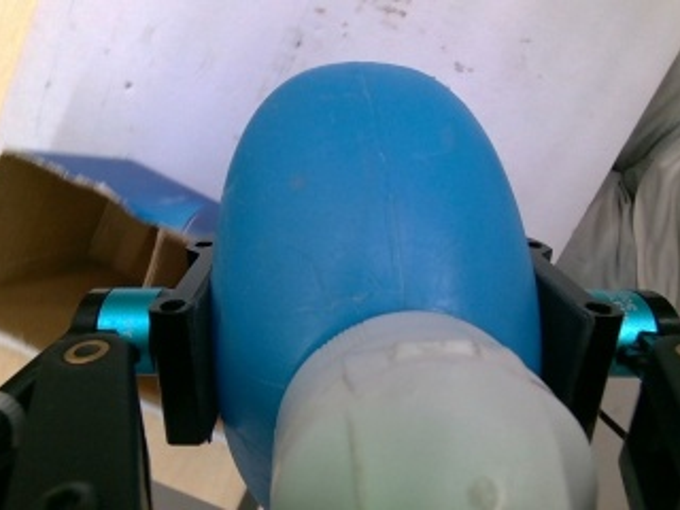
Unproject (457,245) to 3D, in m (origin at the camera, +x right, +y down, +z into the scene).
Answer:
(0.020, -0.002, 0.080)

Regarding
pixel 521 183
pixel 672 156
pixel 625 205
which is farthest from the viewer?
pixel 625 205

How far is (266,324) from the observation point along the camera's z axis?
0.078 m

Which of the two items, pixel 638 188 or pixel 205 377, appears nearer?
pixel 205 377

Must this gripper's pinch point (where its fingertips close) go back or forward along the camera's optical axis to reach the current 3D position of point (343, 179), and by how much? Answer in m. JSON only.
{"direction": "back", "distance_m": 0.033}

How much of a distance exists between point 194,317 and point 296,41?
0.360m

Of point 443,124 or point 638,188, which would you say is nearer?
point 443,124

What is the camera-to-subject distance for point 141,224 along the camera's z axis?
0.405 metres

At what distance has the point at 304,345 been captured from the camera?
0.075 meters

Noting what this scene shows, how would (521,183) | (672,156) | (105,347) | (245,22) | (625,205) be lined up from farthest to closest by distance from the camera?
(625,205) → (672,156) → (521,183) → (245,22) → (105,347)

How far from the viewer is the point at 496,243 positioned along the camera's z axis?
0.274 ft

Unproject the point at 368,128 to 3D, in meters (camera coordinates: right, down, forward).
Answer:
(0.005, -0.023, 0.085)

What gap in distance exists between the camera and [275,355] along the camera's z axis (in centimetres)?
7.7

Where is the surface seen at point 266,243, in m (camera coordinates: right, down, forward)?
(-0.013, -0.002, 0.081)

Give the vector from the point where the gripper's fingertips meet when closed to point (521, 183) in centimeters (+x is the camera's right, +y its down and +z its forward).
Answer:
(15.6, -7.1, 30.2)

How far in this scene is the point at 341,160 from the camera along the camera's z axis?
0.270ft

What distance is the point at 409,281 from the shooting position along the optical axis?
7.6 cm

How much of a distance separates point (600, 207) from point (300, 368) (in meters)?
0.579

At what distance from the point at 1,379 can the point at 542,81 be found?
58.8 centimetres

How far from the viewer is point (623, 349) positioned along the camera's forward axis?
0.083 m

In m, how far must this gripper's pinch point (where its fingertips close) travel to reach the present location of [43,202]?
0.281

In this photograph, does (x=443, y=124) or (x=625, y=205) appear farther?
(x=625, y=205)

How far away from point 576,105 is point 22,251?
45.1 centimetres

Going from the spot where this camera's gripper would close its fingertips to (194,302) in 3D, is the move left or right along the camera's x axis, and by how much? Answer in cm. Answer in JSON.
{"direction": "left", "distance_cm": 3.2}

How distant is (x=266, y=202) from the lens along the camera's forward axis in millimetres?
82

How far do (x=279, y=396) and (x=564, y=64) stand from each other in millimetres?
423

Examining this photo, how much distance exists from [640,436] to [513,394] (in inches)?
1.35
